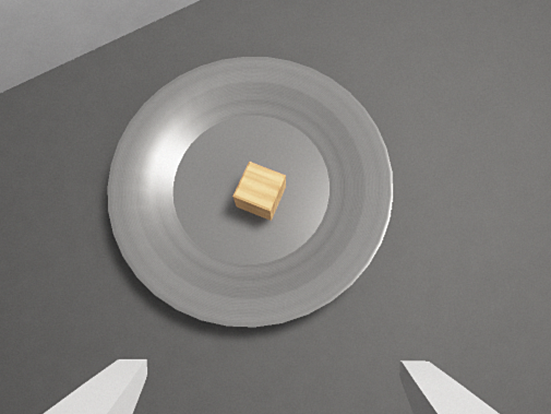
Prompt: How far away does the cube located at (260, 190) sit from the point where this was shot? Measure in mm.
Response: roughly 367 millimetres

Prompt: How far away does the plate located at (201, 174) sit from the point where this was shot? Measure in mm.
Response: roughly 404 millimetres

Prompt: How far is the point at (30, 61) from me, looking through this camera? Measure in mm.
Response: roughly 840 millimetres

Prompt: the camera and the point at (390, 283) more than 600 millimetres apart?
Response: no

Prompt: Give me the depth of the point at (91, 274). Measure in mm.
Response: roughly 387 millimetres

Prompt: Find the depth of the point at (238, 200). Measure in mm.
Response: roughly 372 millimetres

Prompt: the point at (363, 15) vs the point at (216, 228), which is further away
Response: the point at (363, 15)

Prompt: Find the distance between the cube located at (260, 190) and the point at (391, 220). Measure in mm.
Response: roughly 111 millimetres

